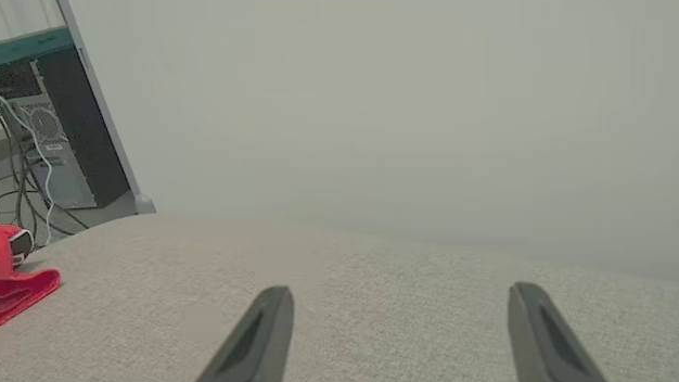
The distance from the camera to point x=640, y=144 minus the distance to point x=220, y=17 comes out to -0.233 m.
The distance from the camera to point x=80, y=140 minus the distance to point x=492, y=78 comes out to 1.055 m.
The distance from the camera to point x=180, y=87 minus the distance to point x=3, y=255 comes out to 0.415 m.
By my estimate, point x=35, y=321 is 0.402 m from the camera.
